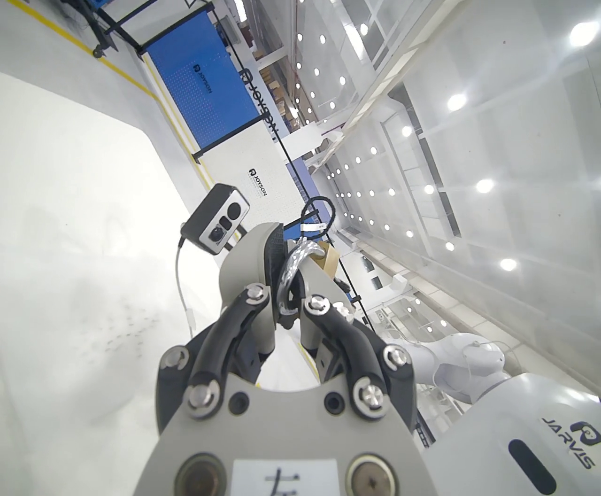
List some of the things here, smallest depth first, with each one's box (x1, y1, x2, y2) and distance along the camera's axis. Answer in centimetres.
- blue barrier panel: [147, 12, 259, 150], 254.2 cm
- white barrier panel: [200, 122, 304, 230], 281.0 cm

